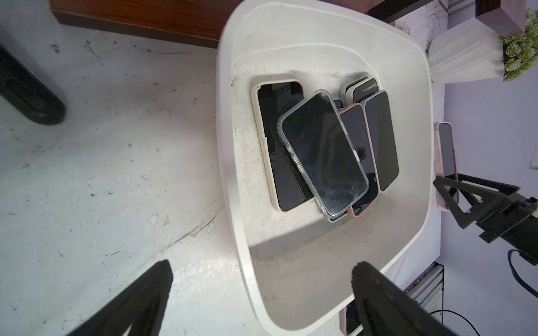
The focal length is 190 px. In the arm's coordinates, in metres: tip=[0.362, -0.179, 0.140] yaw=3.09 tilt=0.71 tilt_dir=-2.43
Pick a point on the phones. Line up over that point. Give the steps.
Phones: at (320, 151)
Going straight down, the gripper lands at: (234, 244)
Error right in the picture: about 0.139 m
Error up in the picture: about 0.066 m
Picture right, in the arm's axes = (cos(yaw), sin(yaw)) = (cos(3.09), sin(3.09)) = (-0.999, 0.052)
Picture up, in the arm's axes = (-sin(yaw), cos(yaw)) = (-0.052, -0.999)
Move = error right * picture right + error up * picture up = 0.139 * (-0.999, 0.052) + 0.066 * (-0.052, -0.999) = (-0.142, -0.059) m
New position = tip + move = (0.362, -0.179) + (-0.142, -0.059) = (0.220, -0.238) m
Distance to move = sqrt((-0.142)^2 + (-0.059)^2) = 0.154 m
Lined up before the move (within 0.02 m)? 0.154 >= 0.02, so no
